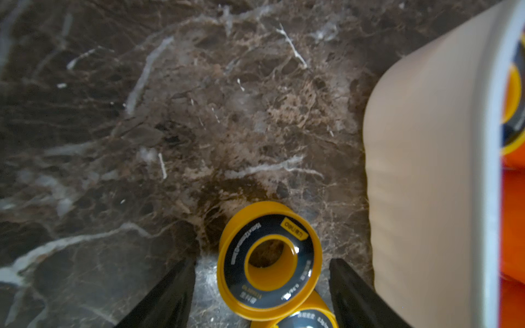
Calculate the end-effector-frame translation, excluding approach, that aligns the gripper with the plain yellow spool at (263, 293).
right by 0.1 centimetres and down by 1.3 centimetres
